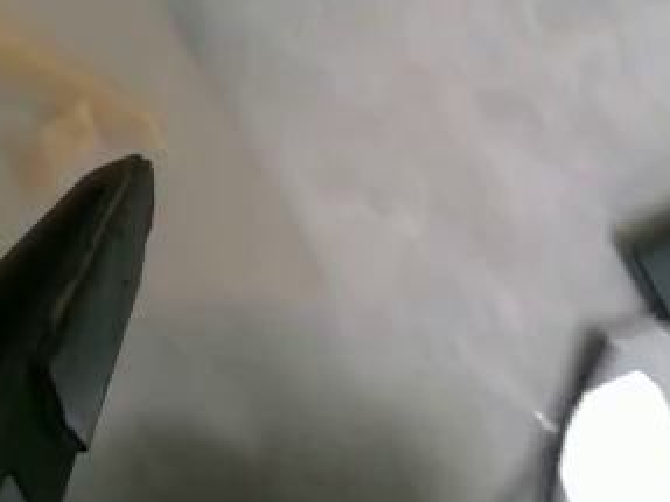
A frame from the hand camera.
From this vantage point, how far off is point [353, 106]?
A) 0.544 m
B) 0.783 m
B

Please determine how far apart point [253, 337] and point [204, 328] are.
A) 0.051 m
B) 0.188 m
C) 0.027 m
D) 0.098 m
A

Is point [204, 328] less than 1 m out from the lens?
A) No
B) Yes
B

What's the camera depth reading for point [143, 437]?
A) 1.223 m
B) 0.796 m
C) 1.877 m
B

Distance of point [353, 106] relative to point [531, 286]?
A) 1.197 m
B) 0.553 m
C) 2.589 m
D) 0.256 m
D

